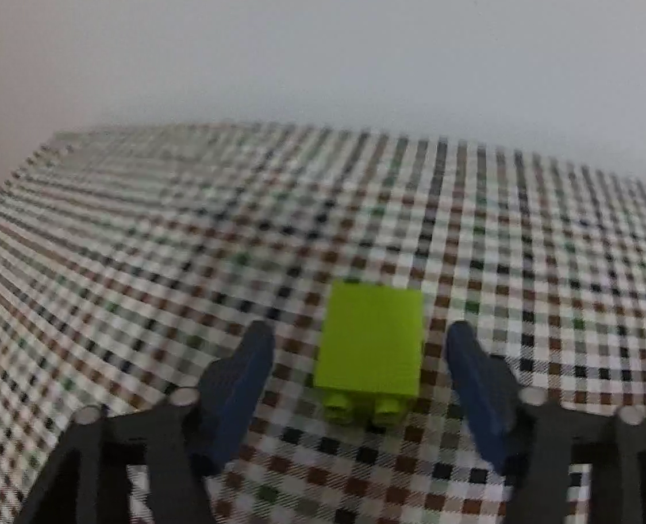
how much further is the spot at column 427, row 223 than the spot at column 260, row 490 from the cam
Answer in centimetres. Just the number. 8.1
What's the depth to the spot at column 168, row 322? Answer in centimetres. Just the number. 16.9
How far away from the viewer does the spot at column 126, row 229 sit? Answer in centimetres. Just the number. 21.6
Distance from camera to the spot at column 281, row 406: does it exceed 9cm? Yes.
